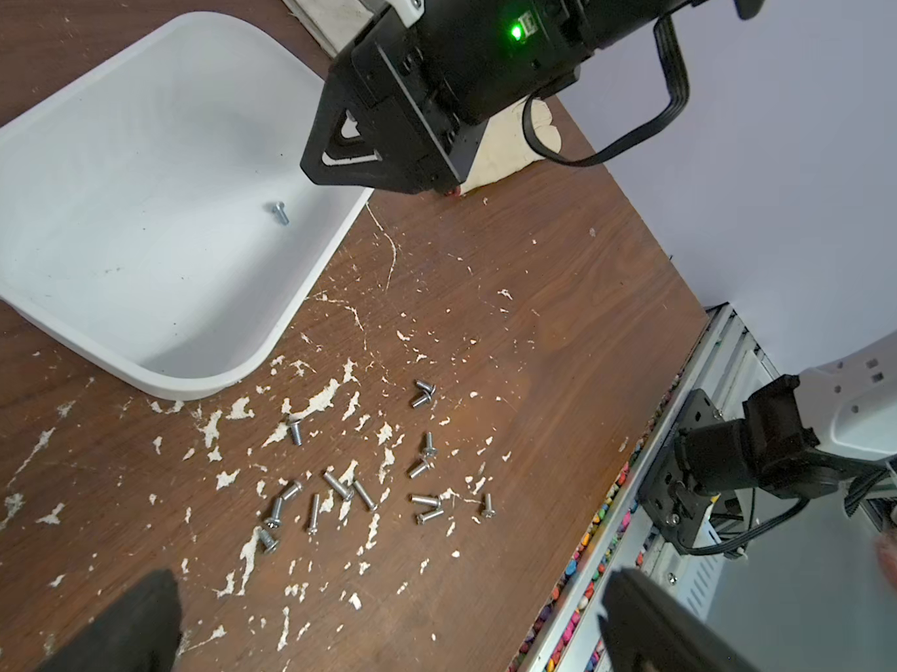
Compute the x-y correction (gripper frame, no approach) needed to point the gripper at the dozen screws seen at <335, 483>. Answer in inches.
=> left 1.3 inches and down 4.7 inches
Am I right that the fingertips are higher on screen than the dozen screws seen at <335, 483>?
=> no
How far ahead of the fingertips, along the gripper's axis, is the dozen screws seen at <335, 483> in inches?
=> approximately 6.2 inches
